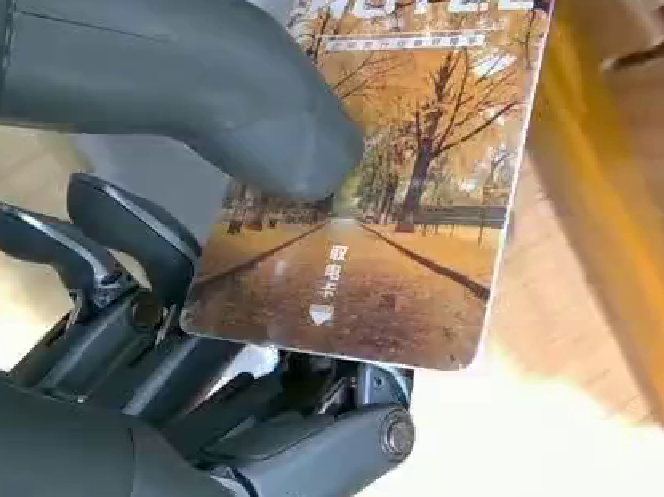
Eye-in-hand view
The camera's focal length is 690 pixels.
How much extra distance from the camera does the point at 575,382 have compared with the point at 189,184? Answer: 3.8 cm
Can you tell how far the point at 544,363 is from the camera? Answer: 28.0 cm
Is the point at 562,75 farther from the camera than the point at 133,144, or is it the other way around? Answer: the point at 133,144
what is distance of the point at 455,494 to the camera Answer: 27.8 cm
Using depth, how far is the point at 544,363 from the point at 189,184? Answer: 15.8 cm
